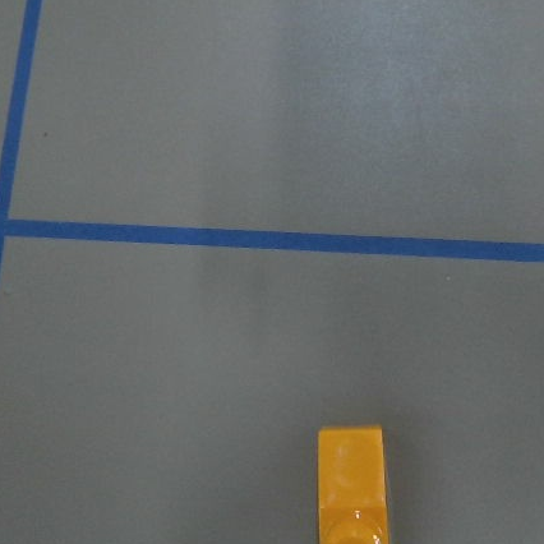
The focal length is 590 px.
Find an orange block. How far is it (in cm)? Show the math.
Location: (353, 515)
Endpoints: (318, 498), (386, 498)
Size in the image = 386 - 318 = 68 px
True size ≈ 3.1 cm
Distance = focal length * true size / size in the image = 590 * 3.1 / 68 = 26.9 cm
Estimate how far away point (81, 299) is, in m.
0.329
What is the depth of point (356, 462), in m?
0.278
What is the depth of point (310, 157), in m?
0.329
